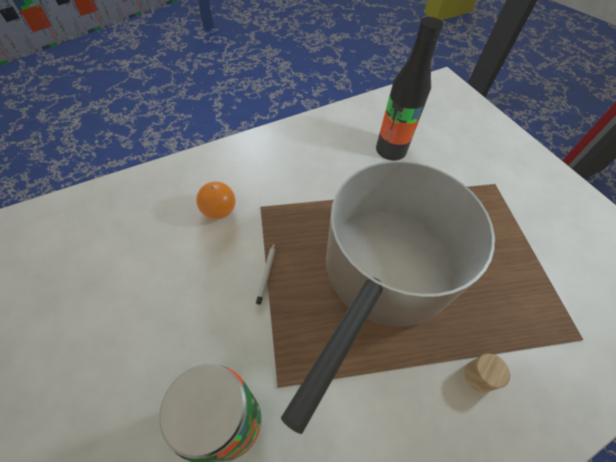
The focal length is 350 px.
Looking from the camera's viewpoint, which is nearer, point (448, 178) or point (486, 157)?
point (448, 178)

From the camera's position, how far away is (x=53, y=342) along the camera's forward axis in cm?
45.1

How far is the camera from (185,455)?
0.271 meters

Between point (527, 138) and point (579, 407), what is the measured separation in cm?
49.1

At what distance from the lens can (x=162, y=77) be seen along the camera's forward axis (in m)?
2.138

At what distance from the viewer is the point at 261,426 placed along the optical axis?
1.339ft

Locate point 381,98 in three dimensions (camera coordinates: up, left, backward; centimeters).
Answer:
(28.3, -15.7, -74.6)

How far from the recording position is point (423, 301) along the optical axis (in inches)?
15.40

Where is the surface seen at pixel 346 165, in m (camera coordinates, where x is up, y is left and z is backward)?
(0.118, -0.071, -0.637)

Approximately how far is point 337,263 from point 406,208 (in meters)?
0.187

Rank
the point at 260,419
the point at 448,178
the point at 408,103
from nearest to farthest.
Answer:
1. the point at 260,419
2. the point at 448,178
3. the point at 408,103

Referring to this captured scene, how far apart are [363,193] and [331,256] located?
0.120 meters

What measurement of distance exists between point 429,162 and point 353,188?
0.771 feet

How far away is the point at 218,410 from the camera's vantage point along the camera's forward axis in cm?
28.7

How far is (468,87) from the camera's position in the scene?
0.778 meters

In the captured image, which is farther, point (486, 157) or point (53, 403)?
point (486, 157)

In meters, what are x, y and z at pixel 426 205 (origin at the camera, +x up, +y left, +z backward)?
(0.039, -0.181, -0.533)

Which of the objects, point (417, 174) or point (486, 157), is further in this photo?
point (486, 157)

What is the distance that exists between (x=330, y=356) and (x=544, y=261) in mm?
416

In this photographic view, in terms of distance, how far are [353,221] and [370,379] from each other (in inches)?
9.30

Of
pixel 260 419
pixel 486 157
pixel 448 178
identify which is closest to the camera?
pixel 260 419

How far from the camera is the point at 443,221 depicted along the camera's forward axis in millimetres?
527

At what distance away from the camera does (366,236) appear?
54.8 centimetres
